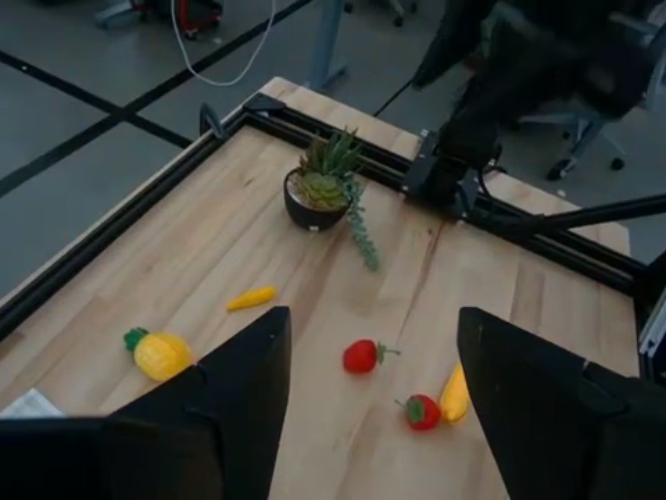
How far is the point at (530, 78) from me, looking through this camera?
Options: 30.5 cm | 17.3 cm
30.5 cm
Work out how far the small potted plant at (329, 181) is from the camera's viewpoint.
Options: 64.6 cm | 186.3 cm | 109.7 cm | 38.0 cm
64.6 cm
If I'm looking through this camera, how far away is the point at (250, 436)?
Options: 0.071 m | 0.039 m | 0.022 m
0.071 m
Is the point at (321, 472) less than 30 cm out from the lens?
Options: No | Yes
No
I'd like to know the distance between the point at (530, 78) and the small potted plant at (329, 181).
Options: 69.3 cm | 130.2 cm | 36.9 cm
36.9 cm
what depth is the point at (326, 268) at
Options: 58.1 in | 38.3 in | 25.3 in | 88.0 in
25.3 in
